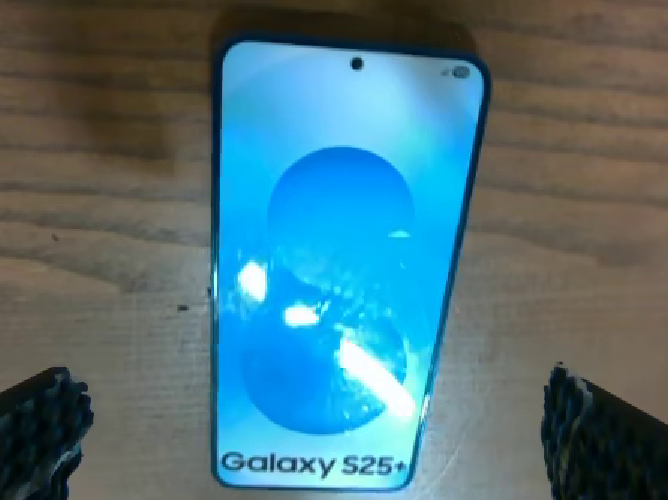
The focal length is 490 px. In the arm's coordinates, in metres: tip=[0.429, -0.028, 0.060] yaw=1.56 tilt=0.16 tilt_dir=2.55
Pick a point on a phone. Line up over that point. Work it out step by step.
Phone: pixel (348, 120)
Where the gripper would land: (300, 282)
Error right in the picture ≈ 0.012 m
Error up in the picture ≈ 0.048 m
Picture right, in the arm's axes = (cos(yaw), sin(yaw)) = (cos(1.56), sin(1.56)) = (0.011, 1.000)
Picture up, in the arm's axes = (-sin(yaw), cos(yaw)) = (-1.000, 0.011)
Move = error right · picture right + error up · picture up = 0.012 · (0.011, 1.000) + 0.048 · (-1.000, 0.011) = (-0.048, 0.013) m
Goal = tip + move = (0.429, -0.028) + (-0.048, 0.013) = (0.381, -0.015) m
Length of the move = √((-0.048)² + 0.013²) = 0.050 m
Lined up before moving (within 0.02 m)? 0.050 ≥ 0.02, so no
